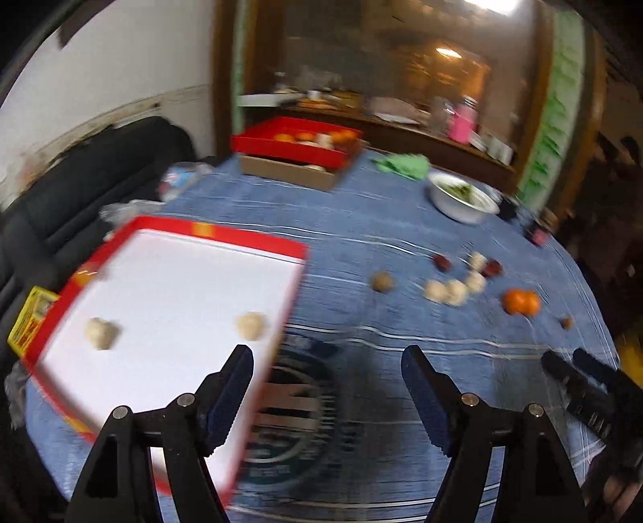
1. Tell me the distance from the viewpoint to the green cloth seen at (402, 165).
About 0.54 meters.
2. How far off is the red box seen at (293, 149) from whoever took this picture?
About 0.42 meters.
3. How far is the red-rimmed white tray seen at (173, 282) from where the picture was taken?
About 0.24 meters.
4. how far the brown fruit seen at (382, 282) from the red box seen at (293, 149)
About 0.33 meters.
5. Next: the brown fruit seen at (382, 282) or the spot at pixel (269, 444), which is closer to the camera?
The spot at pixel (269, 444).
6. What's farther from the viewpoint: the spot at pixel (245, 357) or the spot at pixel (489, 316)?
The spot at pixel (489, 316).
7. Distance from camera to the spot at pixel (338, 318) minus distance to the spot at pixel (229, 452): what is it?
About 0.10 meters.
